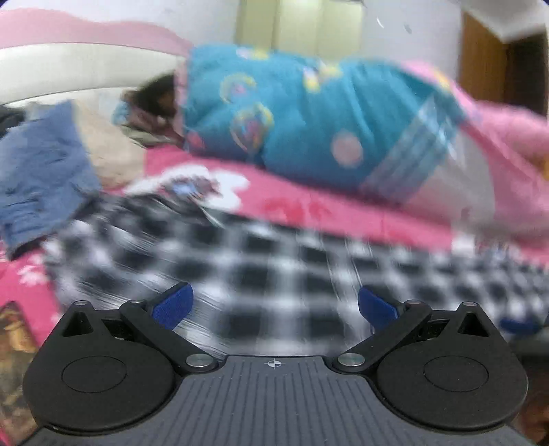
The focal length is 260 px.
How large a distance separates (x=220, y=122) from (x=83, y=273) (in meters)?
0.49

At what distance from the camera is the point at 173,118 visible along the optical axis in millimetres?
852

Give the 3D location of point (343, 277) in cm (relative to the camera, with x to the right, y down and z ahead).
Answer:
(7.1, 5.3, 25.8)

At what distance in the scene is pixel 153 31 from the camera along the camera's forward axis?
0.90m

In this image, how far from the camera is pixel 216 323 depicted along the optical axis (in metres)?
0.18

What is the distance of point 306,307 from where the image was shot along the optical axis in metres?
0.21

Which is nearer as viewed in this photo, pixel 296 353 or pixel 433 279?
pixel 296 353

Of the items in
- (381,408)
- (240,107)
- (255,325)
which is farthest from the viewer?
(240,107)

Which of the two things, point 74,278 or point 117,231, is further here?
point 117,231

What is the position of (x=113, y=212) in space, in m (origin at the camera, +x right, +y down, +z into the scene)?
(-0.192, -0.016, 0.260)

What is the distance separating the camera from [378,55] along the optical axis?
1.90m

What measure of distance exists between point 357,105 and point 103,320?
47.2 centimetres

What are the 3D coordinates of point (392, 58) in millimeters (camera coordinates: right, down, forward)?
(1110, -1591, 1879)

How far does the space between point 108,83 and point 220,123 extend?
0.66m

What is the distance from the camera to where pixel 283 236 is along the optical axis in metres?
0.31

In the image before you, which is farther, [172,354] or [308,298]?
[308,298]

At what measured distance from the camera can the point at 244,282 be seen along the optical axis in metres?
0.23

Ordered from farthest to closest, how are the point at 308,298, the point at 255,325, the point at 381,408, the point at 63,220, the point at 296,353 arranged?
the point at 63,220 → the point at 308,298 → the point at 255,325 → the point at 296,353 → the point at 381,408

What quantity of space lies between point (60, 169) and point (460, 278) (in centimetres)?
57.1

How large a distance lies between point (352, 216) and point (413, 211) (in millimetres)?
144

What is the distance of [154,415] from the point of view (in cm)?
3.9

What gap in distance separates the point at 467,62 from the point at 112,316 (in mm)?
2736

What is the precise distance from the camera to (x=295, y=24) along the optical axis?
1.62 meters
